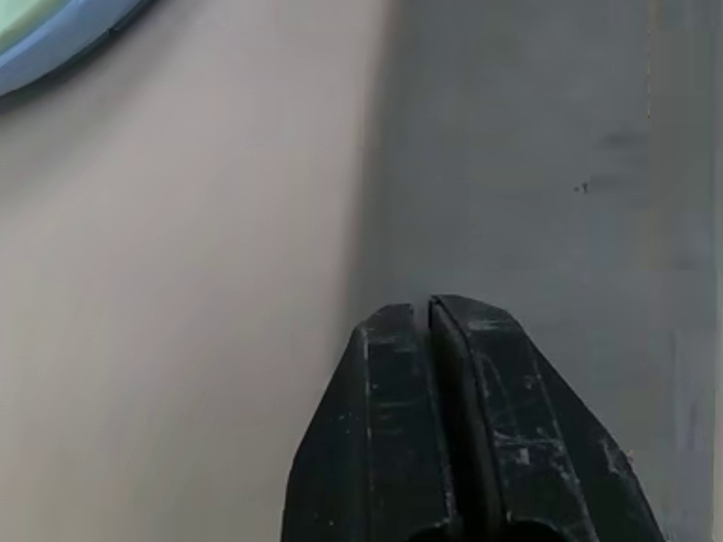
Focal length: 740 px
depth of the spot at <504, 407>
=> Roughly 7.1 cm.
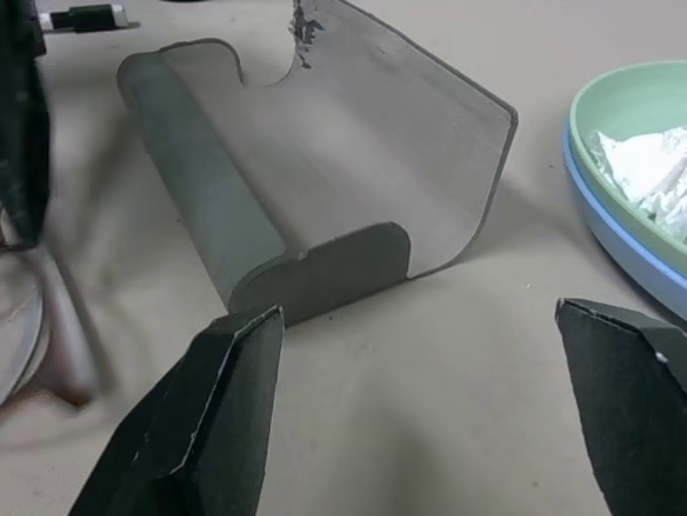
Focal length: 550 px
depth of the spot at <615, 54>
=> Roughly 32.0 cm.
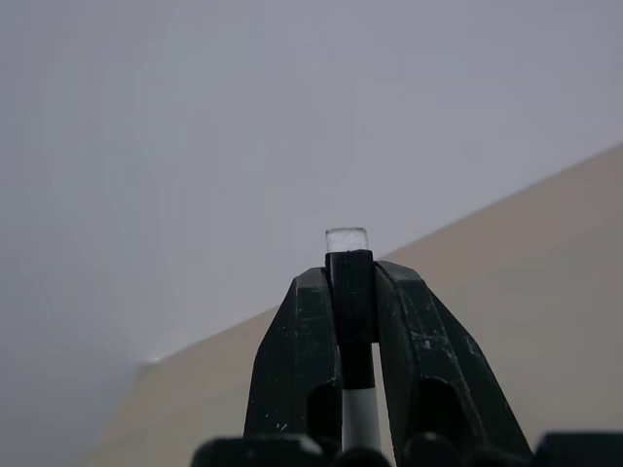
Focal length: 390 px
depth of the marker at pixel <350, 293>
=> Roughly 9.4 cm.
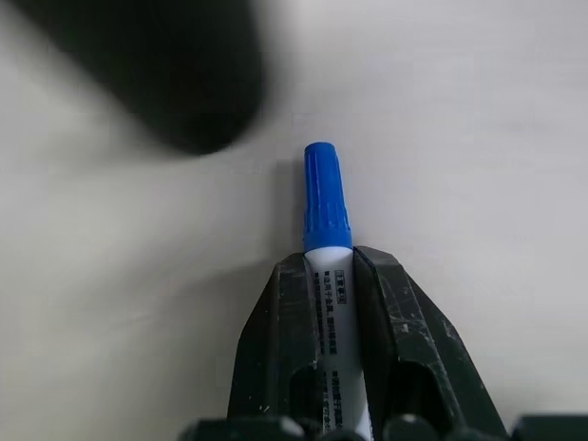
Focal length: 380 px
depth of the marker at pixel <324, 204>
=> Roughly 10.0 cm.
